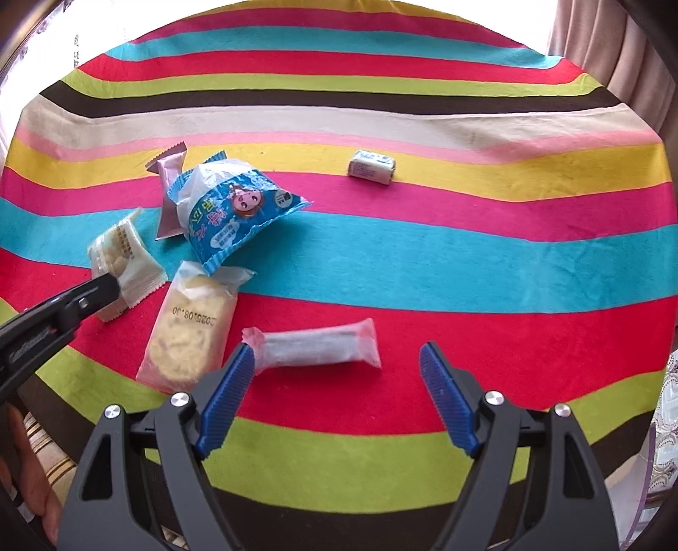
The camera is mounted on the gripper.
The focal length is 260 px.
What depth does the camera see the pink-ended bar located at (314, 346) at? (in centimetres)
12.1cm
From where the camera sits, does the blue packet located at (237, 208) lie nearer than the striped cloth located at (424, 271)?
yes
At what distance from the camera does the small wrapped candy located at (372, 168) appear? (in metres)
0.186m
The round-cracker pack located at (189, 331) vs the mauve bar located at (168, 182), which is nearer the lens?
the round-cracker pack
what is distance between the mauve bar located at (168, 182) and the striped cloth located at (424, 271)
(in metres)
0.189m
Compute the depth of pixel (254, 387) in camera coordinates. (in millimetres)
120mm
